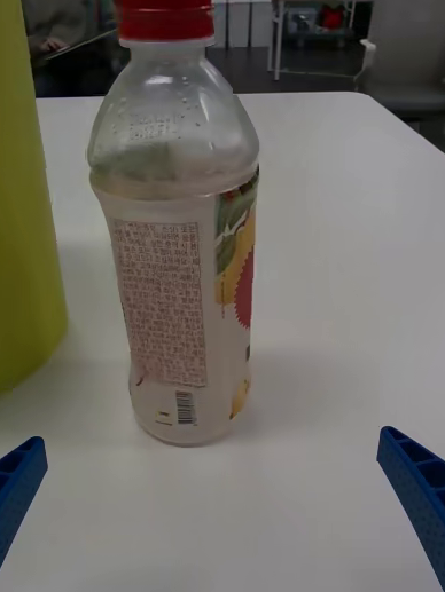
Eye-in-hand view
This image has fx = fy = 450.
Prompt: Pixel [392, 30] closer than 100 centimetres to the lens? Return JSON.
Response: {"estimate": false}

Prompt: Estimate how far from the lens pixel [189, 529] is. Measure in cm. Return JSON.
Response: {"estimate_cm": 20.2}

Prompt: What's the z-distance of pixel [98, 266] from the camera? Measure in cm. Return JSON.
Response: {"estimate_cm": 39.6}

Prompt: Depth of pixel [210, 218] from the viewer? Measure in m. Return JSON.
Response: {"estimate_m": 0.168}

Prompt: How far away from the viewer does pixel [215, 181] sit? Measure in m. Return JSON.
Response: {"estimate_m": 0.161}

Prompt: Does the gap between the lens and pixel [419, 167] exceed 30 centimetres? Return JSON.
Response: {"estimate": true}

